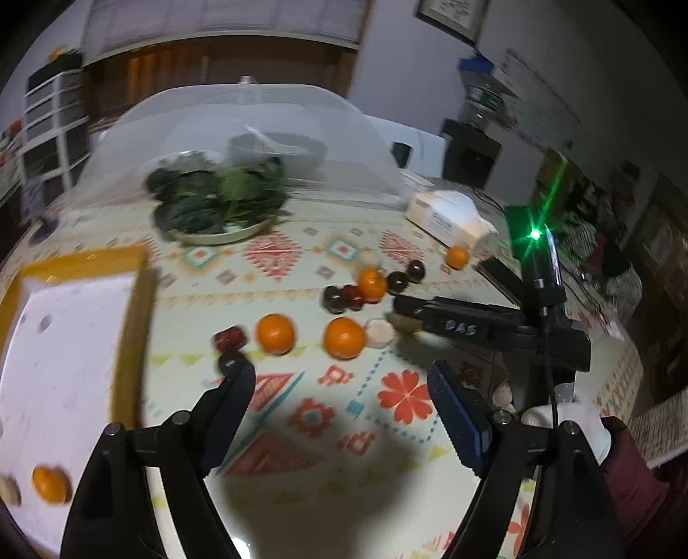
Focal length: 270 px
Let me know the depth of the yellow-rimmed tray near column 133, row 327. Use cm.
roughly 16.8 centimetres

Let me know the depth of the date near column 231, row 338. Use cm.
roughly 19.9 centimetres

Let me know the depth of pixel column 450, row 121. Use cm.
roughly 131.8 centimetres

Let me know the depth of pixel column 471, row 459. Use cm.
roughly 6.3 centimetres

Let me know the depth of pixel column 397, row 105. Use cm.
roughly 123.1 centimetres

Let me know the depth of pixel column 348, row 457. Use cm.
roughly 16.6 centimetres

